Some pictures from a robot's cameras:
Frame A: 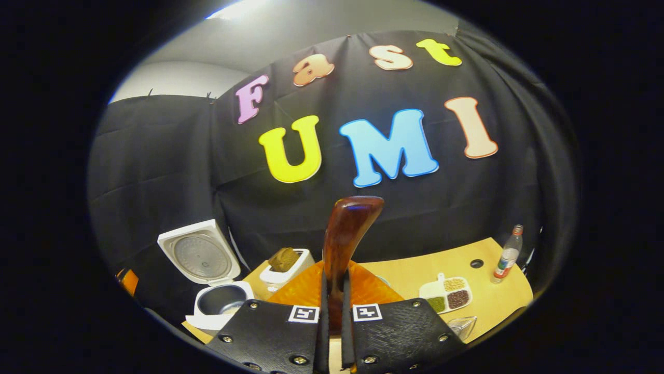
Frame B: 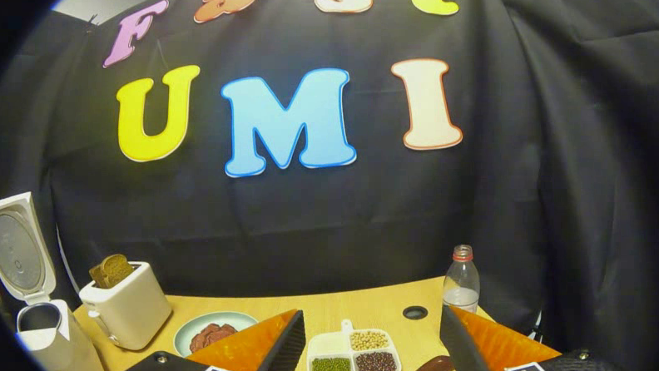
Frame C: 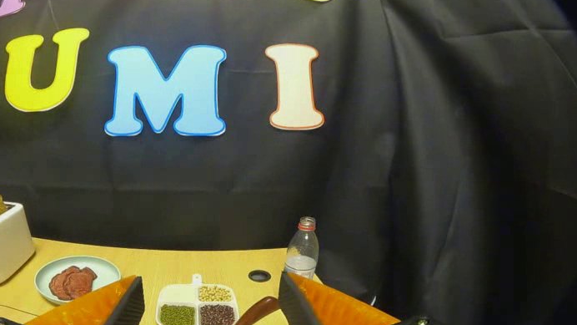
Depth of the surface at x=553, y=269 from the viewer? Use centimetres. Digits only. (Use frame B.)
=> 47.8
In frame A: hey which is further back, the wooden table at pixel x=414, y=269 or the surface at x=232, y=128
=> surface at x=232, y=128
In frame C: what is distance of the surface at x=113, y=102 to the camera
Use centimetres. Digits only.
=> 62.1
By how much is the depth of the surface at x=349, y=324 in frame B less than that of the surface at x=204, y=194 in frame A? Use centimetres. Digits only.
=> 40.4
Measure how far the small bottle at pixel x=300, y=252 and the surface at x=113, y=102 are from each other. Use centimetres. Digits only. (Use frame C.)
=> 65.6
